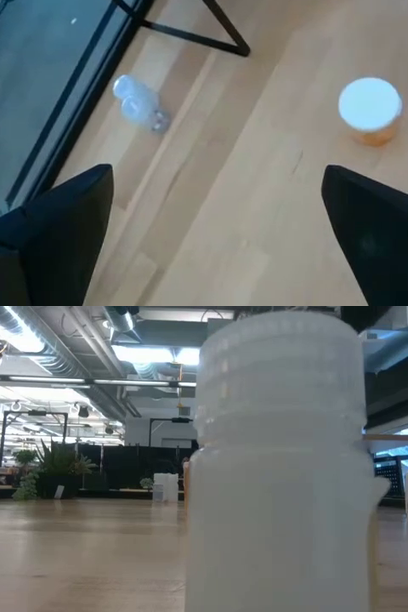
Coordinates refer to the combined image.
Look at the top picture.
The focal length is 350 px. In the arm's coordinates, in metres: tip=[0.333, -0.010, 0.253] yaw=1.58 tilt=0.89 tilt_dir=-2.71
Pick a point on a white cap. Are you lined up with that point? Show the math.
White cap: at (371, 106)
Going straight down, the gripper lands at: (326, 253)
Gap right in the image ≈ 0.061 m
Gap up in the image ≈ 0.103 m
Image right, in the arm's axes = (cos(yaw), sin(yaw)) = (cos(1.58), sin(1.58)) = (-0.009, 1.000)
Image up, in the arm's axes = (-sin(yaw), cos(yaw)) = (-1.000, -0.009)
Move = gap right × image right + gap up × image up = 0.061 × (-0.009, 1.000) + 0.103 × (-1.000, -0.009) = (-0.104, 0.060) m
New position = tip + move = (0.333, -0.010) + (-0.104, 0.060) = (0.229, 0.050) m
Length of the move = √((-0.104)² + 0.060²) = 0.120 m
Lined up (within 0.02 m)? 0.120 ≥ 0.02, so no
